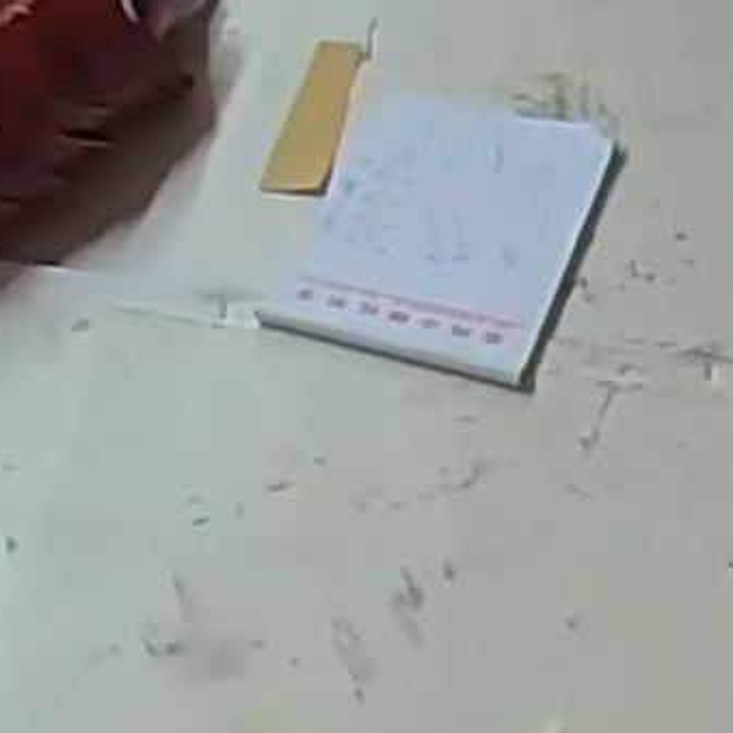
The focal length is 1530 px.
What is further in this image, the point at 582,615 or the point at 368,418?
the point at 368,418

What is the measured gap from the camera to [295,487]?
2.449 feet

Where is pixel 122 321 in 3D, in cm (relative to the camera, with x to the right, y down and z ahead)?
(-12.9, -2.4, 83.4)

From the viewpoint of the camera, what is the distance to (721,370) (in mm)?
794

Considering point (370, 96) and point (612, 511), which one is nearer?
point (612, 511)

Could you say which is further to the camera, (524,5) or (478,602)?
(524,5)

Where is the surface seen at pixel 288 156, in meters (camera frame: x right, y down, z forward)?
(-0.046, -0.125, 0.928)

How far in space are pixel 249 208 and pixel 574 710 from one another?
382 millimetres

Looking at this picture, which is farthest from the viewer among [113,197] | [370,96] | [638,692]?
[370,96]

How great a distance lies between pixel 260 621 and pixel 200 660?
0.032 metres

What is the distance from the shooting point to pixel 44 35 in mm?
875

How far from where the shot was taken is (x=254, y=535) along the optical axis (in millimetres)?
728

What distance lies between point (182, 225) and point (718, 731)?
431 millimetres

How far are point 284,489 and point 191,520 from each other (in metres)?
0.046

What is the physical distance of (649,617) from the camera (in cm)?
68.3

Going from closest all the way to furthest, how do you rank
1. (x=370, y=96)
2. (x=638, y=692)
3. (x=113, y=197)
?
1. (x=638, y=692)
2. (x=113, y=197)
3. (x=370, y=96)

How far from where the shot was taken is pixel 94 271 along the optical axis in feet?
2.819

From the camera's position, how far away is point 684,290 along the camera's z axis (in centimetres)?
84.2

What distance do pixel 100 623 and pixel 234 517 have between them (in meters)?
0.082

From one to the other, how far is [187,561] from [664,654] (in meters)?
0.222

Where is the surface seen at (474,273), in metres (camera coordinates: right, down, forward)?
(0.059, -0.051, 0.843)

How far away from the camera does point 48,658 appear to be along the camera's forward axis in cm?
68.0

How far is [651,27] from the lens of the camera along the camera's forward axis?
1.015 meters
